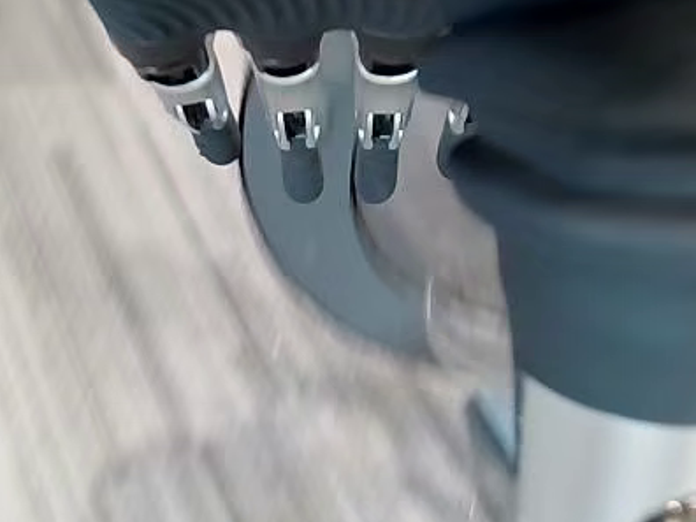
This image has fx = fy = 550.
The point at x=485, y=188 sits 0.070 meters from the camera.
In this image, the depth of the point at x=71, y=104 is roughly 0.704 meters.
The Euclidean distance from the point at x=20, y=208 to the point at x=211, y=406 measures 0.306 meters.
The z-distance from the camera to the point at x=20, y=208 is 0.615 meters.
